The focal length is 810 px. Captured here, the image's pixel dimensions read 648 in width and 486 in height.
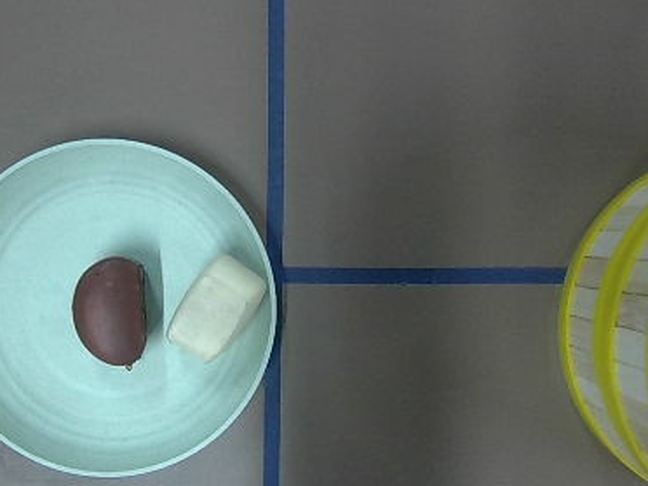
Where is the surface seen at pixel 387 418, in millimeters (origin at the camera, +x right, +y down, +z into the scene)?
(39, 110, 503)

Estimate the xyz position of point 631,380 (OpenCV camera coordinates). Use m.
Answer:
(0.154, 0.070, 0.418)

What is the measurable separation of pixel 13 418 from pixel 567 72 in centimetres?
39.7

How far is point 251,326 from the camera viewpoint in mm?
478

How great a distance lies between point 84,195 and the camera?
0.48m

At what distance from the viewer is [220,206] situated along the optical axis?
47.6 centimetres

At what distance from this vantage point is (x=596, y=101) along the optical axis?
1.679ft

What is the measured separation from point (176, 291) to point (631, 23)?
0.32 metres

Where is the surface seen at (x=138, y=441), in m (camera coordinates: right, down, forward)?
(-0.113, 0.121, 0.479)

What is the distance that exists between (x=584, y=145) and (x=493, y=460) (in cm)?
20.2

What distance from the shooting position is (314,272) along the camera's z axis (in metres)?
0.50

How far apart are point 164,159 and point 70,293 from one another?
0.336 ft

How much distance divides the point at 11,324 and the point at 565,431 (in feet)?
1.15

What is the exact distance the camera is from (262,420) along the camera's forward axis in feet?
1.63

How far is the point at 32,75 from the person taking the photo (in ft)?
1.58

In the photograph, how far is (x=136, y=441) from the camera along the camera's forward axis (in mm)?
479

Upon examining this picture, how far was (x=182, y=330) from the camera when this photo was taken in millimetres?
454

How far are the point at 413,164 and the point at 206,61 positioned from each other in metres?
0.14
